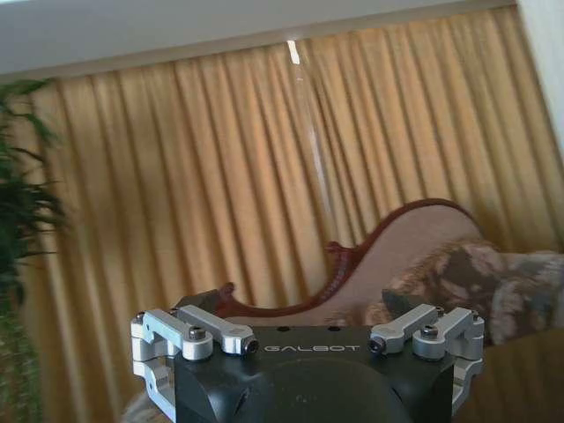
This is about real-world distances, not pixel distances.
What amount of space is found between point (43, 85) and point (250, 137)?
3.771ft

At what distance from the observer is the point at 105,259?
7.112 feet

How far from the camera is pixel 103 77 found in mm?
2248

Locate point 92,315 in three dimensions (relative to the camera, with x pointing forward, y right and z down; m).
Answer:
(2.126, -1.181, 0.611)

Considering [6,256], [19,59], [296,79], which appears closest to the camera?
[6,256]

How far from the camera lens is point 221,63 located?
233.6 centimetres

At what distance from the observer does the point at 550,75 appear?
2051 millimetres

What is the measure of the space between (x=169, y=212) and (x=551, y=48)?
2.493 m

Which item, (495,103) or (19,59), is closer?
(19,59)

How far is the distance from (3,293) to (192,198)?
1.074m

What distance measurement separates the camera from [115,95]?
224.7cm

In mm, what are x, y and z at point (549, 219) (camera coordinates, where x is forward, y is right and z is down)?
(2459, 1900, 27)

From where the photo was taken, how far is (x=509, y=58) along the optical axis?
2547 mm

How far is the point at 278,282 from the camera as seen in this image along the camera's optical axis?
7.413 ft

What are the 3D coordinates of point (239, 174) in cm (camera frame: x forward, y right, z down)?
(228.4, -29.1, -27.1)

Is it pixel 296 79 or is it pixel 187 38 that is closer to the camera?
pixel 187 38

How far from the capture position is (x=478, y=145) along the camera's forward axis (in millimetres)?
2496

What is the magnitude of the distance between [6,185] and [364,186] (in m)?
1.985

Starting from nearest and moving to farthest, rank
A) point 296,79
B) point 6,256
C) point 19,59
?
1. point 6,256
2. point 19,59
3. point 296,79

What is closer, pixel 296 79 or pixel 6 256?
pixel 6 256

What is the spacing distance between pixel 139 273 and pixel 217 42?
5.085ft

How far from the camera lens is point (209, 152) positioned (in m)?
2.281

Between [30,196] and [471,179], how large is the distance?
2.666 meters
